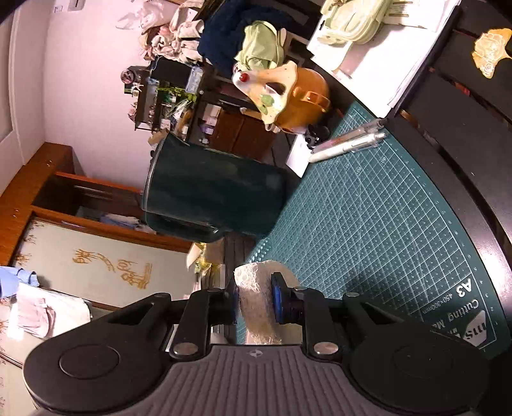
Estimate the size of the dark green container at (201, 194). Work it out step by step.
Real size ≈ 22.4 cm
Edges: (147, 177), (277, 218)
Size in pixels = √((277 - 147)² + (218 - 177)²) = 136 px
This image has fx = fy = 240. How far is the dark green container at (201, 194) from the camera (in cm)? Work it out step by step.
Depth = focal length · real size / size in pixels = 240 · 22.4 / 136 = 39.5 cm
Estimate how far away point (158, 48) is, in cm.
123.9
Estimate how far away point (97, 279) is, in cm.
159.1
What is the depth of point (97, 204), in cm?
259.5
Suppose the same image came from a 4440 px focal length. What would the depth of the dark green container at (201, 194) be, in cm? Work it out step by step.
Depth = focal length · real size / size in pixels = 4440 · 22.4 / 136 = 731.3 cm
